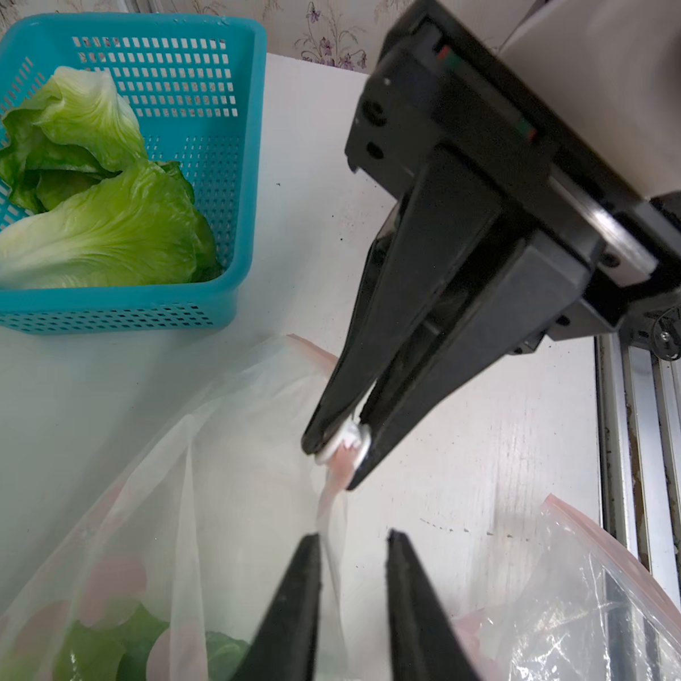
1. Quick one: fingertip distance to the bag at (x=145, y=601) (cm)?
26.1
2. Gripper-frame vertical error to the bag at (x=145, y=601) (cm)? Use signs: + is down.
19.0
